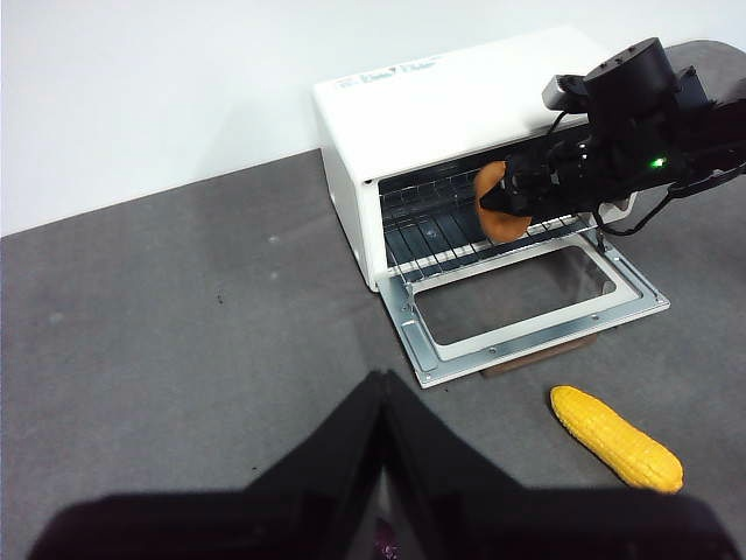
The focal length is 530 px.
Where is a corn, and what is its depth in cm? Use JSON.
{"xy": [644, 463], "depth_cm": 47.3}
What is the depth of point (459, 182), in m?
0.737
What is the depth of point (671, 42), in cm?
103.4
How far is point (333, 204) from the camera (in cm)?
80.7
